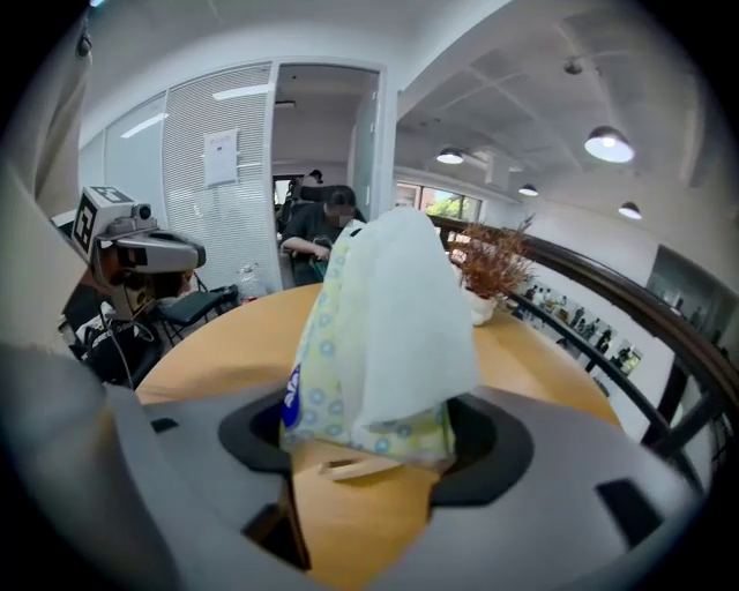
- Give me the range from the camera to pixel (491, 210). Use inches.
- 180.5 in
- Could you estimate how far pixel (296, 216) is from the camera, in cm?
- 100.8 cm
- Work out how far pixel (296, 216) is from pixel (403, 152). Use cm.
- 336.5 cm
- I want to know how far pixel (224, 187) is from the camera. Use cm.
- 98.7 cm
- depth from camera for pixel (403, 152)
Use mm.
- 3011 mm
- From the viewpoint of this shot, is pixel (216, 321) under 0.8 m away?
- Yep
